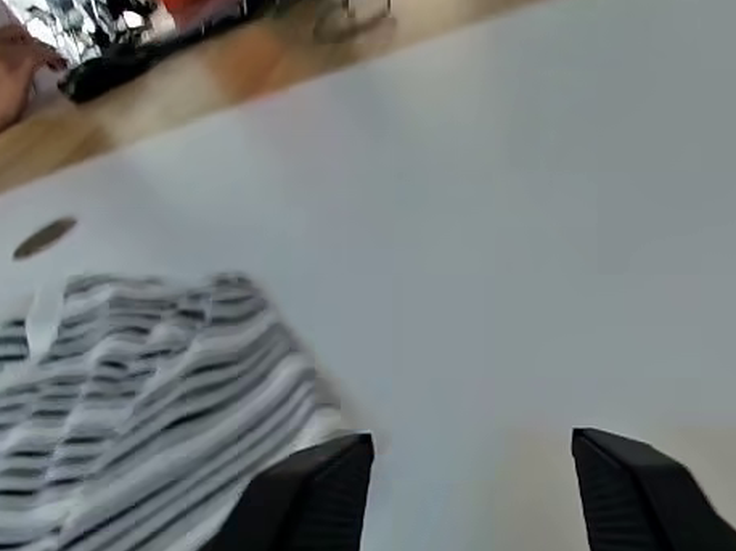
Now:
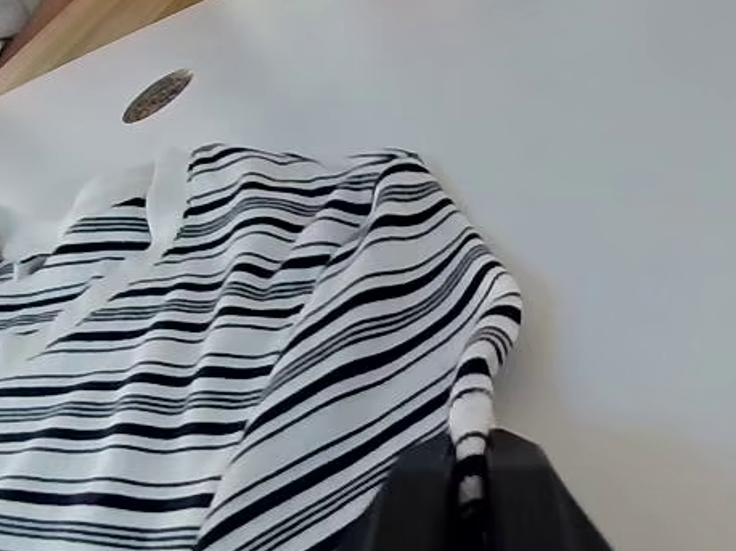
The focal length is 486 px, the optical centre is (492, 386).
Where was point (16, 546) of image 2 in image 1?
out of view
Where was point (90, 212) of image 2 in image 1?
out of view
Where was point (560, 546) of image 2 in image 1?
on the gripper
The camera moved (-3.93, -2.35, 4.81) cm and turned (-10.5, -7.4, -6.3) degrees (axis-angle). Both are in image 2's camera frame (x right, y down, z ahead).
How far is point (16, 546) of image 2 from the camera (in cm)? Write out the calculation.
Same point in image 1: out of view, so can't triangulate
Depth ≈ 13.7 cm
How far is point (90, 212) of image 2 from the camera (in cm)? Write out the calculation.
Same point in image 1: out of view, so can't triangulate
Depth ≈ 22.7 cm
